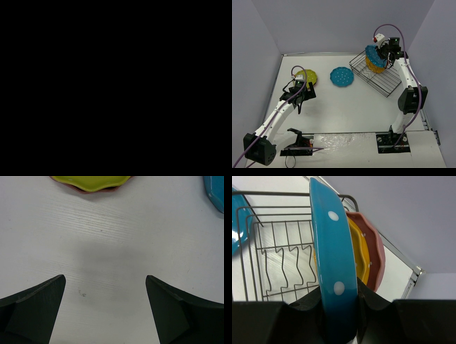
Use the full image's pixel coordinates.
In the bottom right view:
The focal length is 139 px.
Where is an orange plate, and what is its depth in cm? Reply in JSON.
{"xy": [360, 258], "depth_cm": 21.9}
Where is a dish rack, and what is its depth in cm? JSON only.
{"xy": [274, 263], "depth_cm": 33.9}
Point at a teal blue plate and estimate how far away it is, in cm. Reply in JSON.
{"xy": [332, 245], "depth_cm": 8.5}
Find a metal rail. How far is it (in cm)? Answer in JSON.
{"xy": [416, 275], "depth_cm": 52.0}
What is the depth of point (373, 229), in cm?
22.7
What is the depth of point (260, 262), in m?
0.329
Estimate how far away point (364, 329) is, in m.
0.064
